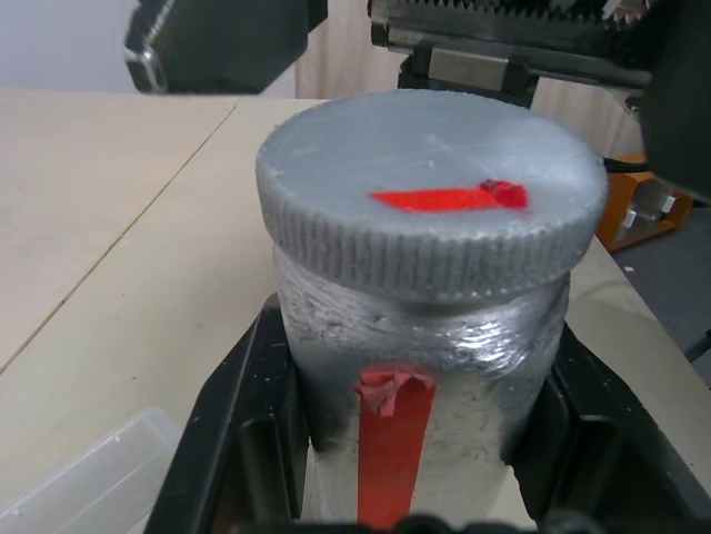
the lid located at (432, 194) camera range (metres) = 0.054
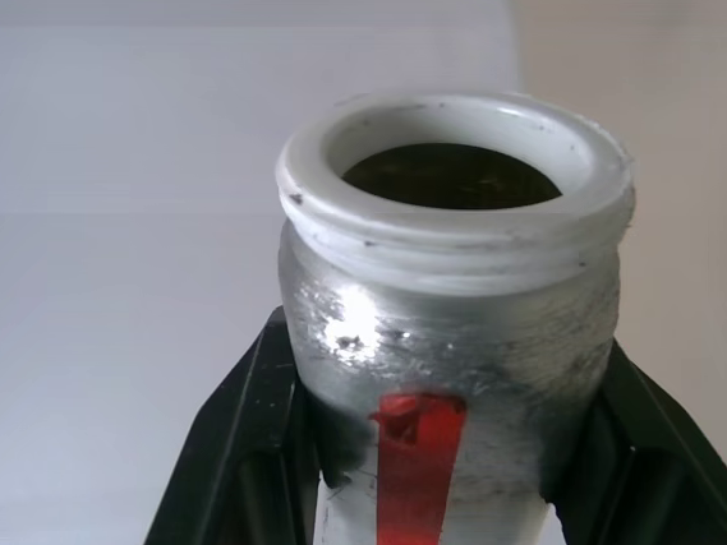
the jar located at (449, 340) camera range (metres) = 0.055
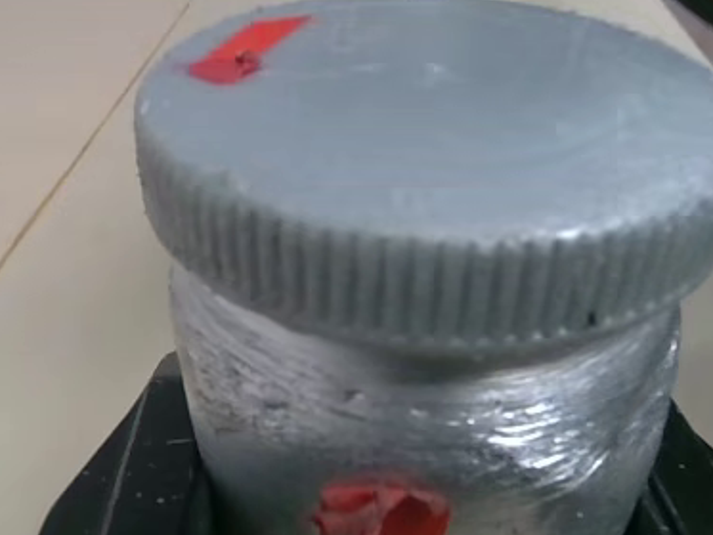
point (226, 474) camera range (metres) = 0.063
